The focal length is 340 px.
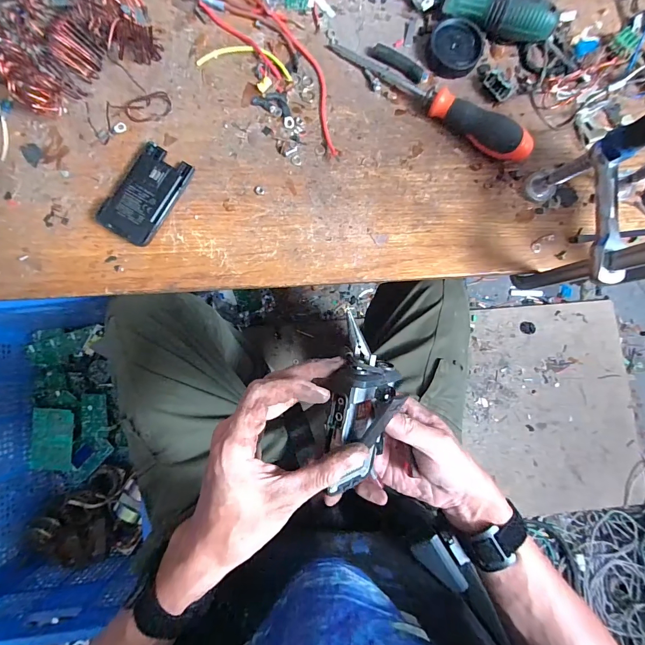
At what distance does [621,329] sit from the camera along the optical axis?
1.121 metres

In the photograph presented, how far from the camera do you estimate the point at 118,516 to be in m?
0.832

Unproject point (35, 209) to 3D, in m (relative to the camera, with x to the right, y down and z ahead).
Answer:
(-0.271, -0.107, 0.321)

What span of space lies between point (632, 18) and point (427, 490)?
0.517 metres

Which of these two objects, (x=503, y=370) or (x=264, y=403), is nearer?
(x=264, y=403)

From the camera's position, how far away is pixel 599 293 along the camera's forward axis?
3.808ft

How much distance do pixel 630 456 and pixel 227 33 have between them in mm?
1436

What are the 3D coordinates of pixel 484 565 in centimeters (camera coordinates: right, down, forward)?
(14.4, 21.5, 30.8)

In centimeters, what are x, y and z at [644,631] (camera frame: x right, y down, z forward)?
(94.9, 90.9, 102.7)

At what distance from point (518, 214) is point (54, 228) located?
45.2cm

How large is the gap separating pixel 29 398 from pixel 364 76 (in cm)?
106.0

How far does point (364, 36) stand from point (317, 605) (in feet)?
1.689

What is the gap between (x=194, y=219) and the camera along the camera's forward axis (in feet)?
1.082

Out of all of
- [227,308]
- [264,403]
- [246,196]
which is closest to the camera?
[264,403]

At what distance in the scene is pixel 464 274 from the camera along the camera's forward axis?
0.344 metres

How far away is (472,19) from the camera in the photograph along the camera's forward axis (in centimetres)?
33.9

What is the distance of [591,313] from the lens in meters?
1.093

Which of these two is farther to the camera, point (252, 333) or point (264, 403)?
point (252, 333)

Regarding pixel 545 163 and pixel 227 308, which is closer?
pixel 545 163

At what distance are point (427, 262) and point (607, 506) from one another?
3.789ft

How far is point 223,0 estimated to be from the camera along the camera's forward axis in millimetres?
340

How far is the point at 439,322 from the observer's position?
0.507m

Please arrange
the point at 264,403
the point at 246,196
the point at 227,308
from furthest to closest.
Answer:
the point at 227,308, the point at 246,196, the point at 264,403
